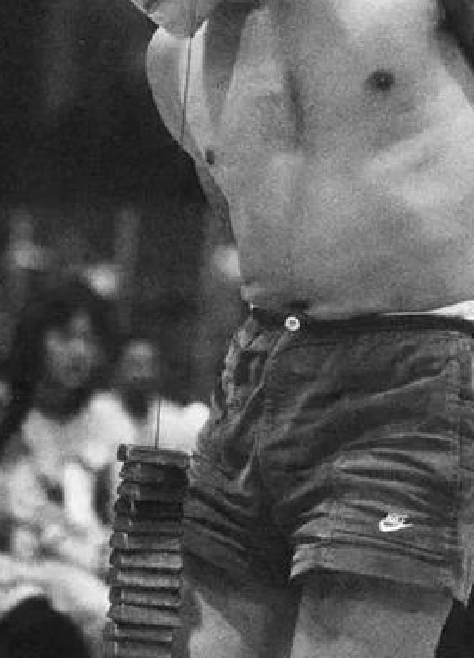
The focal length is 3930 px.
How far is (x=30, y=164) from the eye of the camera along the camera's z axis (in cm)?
518

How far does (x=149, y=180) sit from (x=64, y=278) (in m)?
0.37

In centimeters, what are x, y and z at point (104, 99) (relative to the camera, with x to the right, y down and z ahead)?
(-17, -29, 502)

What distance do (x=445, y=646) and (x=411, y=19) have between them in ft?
3.58

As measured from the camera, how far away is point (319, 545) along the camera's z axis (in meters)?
4.14

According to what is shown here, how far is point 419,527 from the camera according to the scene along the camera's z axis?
4.16 m

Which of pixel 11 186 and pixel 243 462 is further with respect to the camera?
pixel 11 186

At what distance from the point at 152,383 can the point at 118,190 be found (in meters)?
0.30

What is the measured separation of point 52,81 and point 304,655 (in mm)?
1180

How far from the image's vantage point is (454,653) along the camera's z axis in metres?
5.04

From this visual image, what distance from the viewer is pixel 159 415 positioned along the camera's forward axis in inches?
196

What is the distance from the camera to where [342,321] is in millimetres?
4263

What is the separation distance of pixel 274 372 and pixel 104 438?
1.26 metres

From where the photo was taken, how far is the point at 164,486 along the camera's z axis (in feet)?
14.1

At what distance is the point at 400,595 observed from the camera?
4.16 metres

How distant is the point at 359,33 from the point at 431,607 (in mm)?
617

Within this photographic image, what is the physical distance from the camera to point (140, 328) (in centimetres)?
522

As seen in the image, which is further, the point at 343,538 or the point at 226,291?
the point at 226,291

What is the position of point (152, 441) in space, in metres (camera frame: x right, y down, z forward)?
(-0.11, 0.15, 5.18)

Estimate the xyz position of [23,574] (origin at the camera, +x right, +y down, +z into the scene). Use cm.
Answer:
(-31, 35, 567)
